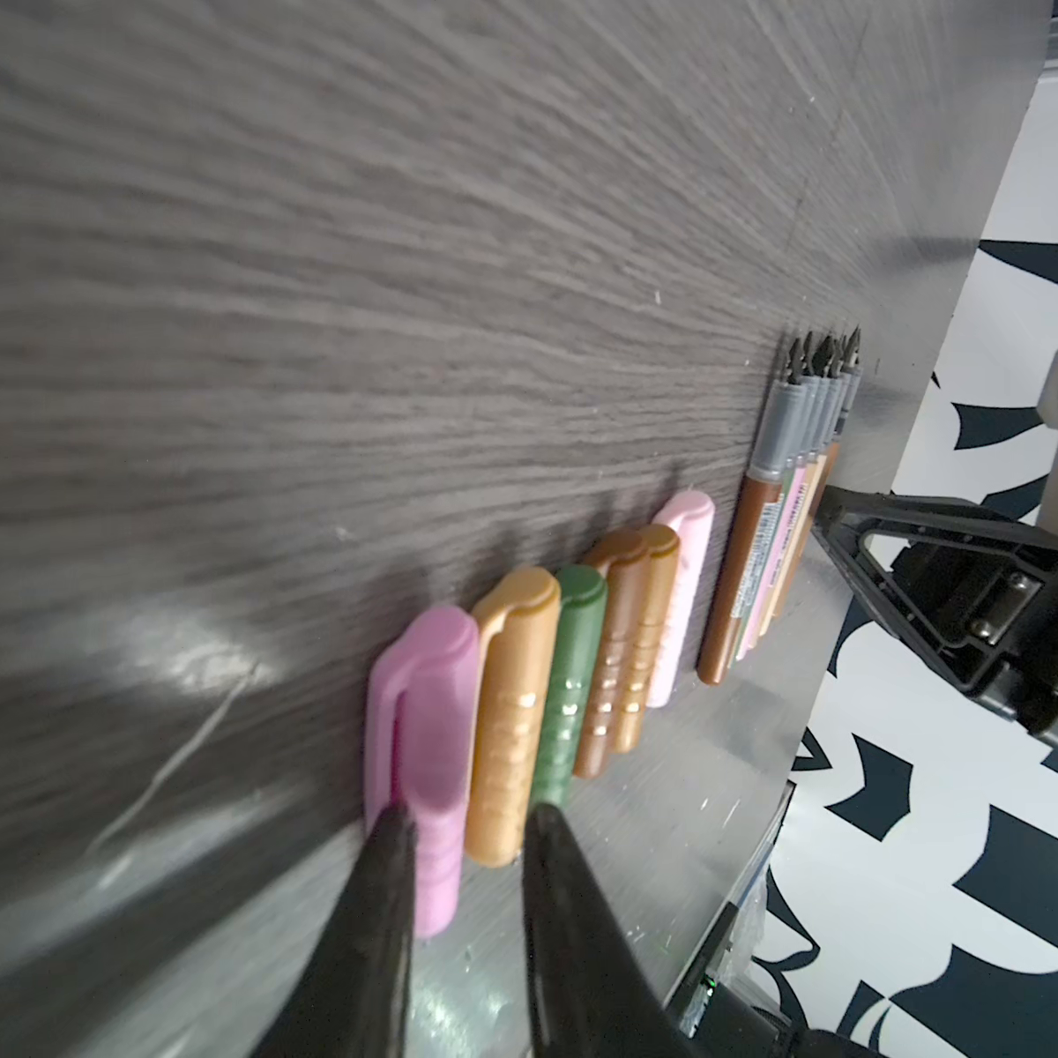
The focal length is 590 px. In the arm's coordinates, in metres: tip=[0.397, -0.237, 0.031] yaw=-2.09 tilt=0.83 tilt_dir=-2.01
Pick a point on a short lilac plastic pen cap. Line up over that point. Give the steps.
Short lilac plastic pen cap: at (424, 677)
Spot straight below the gripper: (439, 827)
Offset right in the image ≈ -0.001 m
Offset up in the image ≈ 0.027 m
Image right, in the arm's axes = (cos(yaw), sin(yaw)) = (cos(-2.09), sin(-2.09)) = (-0.496, -0.868)
Image up, in the arm's axes = (-sin(yaw), cos(yaw)) = (0.868, -0.496)
Move = offset right × image right + offset up × image up = -0.001 × (-0.496, -0.868) + 0.027 × (0.868, -0.496) = (0.024, -0.013) m
Target = tip + move = (0.397, -0.237) + (0.024, -0.013) = (0.421, -0.250) m
Length of the move = √(0.024² + (-0.013)²) = 0.027 m
Lined up before moving (within 0.02 m)? 0.027 ≥ 0.02, so no
